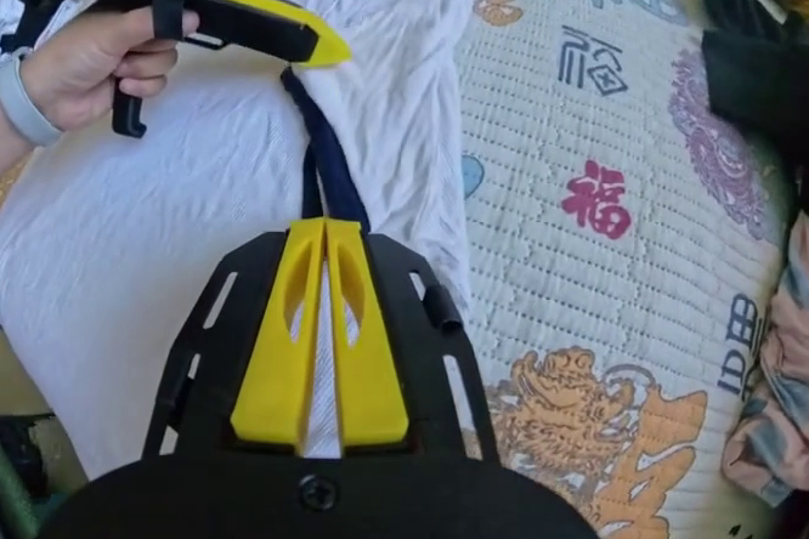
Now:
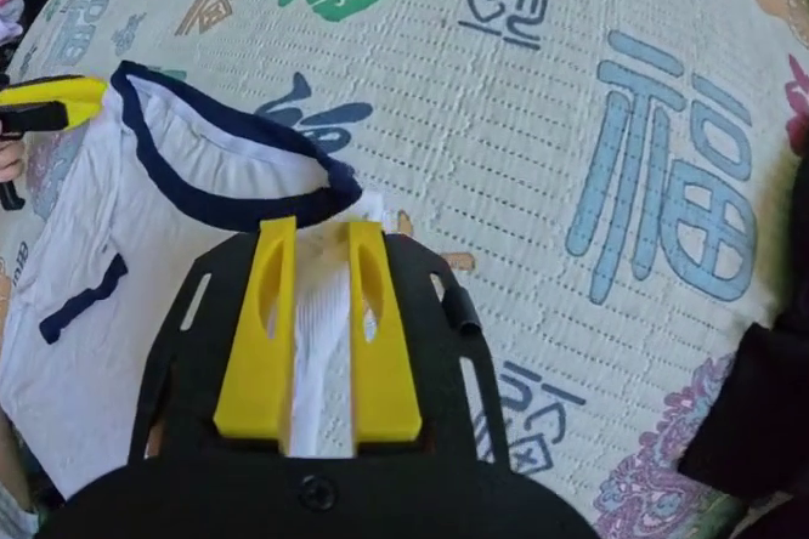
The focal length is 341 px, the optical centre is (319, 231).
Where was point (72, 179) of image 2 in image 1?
hidden
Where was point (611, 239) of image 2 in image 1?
out of view
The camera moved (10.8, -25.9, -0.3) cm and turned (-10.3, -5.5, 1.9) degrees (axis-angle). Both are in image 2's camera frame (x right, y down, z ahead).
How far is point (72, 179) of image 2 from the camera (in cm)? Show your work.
Same point in image 1: hidden, so can't triangulate
Depth ≈ 30.4 cm
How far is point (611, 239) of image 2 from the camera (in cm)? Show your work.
Same point in image 1: out of view, so can't triangulate
Depth ≈ 13.6 cm
